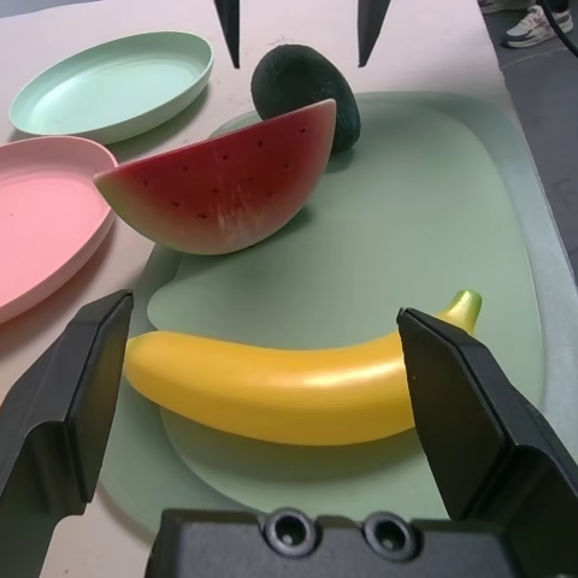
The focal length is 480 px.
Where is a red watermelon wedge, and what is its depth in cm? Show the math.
Pixel: (208, 198)
Edge pixels: (129, 224), (327, 160)
Span in the image = √((327 − 129)² + (224 − 160)²) = 208 px
True span ≈ 11.0 cm
Distance from the camera = focal length × true span / span in the image = 480 × 11.0 / 208 = 25.4 cm
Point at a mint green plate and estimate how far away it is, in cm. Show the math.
Pixel: (118, 89)
Edge pixels: (13, 124), (212, 58)
Span in the image = √((212 − 13)² + (124 − 58)²) = 210 px
True span ≈ 18.4 cm
Distance from the camera = focal length × true span / span in the image = 480 × 18.4 / 210 = 42.1 cm
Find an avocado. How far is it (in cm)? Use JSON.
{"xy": [294, 77], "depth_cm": 28.5}
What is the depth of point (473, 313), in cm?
19.3
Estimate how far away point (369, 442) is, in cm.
18.9
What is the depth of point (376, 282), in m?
0.24
